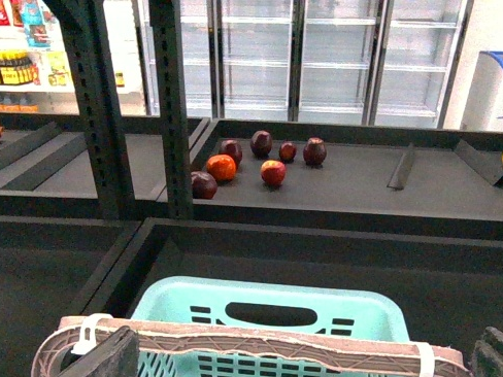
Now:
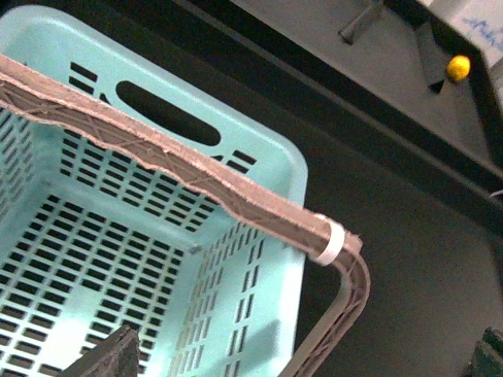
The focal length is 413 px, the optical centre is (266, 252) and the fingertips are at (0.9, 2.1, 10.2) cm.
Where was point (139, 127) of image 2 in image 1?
[242, 330]
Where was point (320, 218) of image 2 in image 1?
[408, 344]
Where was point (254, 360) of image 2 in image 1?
out of view
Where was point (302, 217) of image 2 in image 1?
[389, 349]
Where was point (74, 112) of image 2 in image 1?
[199, 338]
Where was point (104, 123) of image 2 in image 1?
[219, 337]
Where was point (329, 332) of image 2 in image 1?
out of view
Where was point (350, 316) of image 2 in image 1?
out of view
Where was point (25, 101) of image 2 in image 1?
[169, 343]
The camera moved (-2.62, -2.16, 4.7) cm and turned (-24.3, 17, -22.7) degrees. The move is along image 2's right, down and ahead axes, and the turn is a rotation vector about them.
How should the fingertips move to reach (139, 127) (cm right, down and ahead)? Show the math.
Match in image 1: (242, 330)
Lens distortion: small
Without the rotation = (242, 330) rotated by (24.3, -17, 22.7) degrees = (118, 111)
Shift in x = 118 - 139 = -21 px
Pixels from centre = 118 - 266 = -148 px
Depth = (focal length * move right - pixels from centre * move ahead) / shift = (413 * (-2.62) - (-148) * 4.7) / (-21) = (-1082.06 - (-695.6)) / (-21) = -386.46 / (-21) = 18.4 cm
Right of the camera = (x - centre x) * depth / focal length = (139 - 266) * 18.4 / 413 = -5.7 cm
Down from the camera = (y - centre y) * depth / focal length = (127 - 252) * 18.4 / 413 = -5.6 cm
Offset = (right, down, depth) - fingertips = (-5.7, -5.6, 18.4) - (0.9, 2.1, 10.2) = (-6.6, -7.7, 8.2) cm
If I closed now, would that point be between the fingertips? no
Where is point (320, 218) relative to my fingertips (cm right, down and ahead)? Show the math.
Match in image 1: (408, 344)
Lens distortion: small
Without the rotation = (408, 344) rotated by (24.3, -17, 22.7) degrees = (271, 191)
Shift in x = 271 - 320 = -49 px
Pixels from centre = 271 - 266 = 5 px
Depth = (focal length * move right - pixels from centre * move ahead) / shift = (413 * (-2.62) - 5 * 4.7) / (-49) = (-1082.06 - 23.5) / (-49) = -1105.56 / (-49) = 22.6 cm
Right of the camera = (x - centre x) * depth / focal length = (320 - 266) * 22.6 / 413 = 3.0 cm
Down from the camera = (y - centre y) * depth / focal length = (218 - 252) * 22.6 / 413 = -1.9 cm
Offset = (right, down, depth) - fingertips = (3.0, -1.9, 22.6) - (0.9, 2.1, 10.2) = (2.1, -4.0, 12.4) cm
If I closed now, would that point be between the fingertips? no
